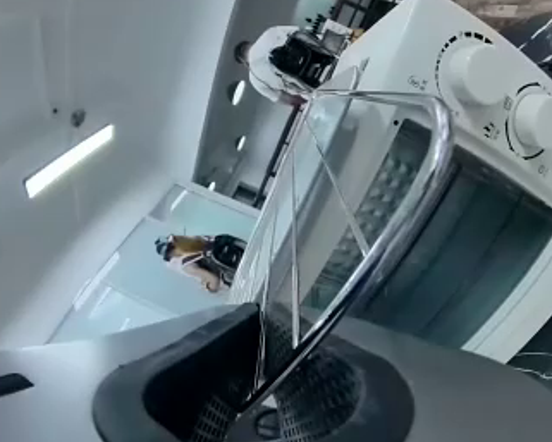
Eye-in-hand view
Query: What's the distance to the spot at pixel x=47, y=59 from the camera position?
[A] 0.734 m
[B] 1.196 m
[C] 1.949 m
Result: C
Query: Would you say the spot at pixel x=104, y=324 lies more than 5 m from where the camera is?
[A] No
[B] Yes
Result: A
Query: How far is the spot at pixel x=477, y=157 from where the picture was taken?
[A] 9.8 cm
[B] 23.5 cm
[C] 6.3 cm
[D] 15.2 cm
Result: D
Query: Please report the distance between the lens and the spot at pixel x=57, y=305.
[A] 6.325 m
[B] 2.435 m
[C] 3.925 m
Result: B
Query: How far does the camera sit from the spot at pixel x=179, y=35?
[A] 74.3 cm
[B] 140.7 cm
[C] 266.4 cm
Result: C
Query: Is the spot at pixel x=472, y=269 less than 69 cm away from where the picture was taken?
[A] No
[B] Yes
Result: B
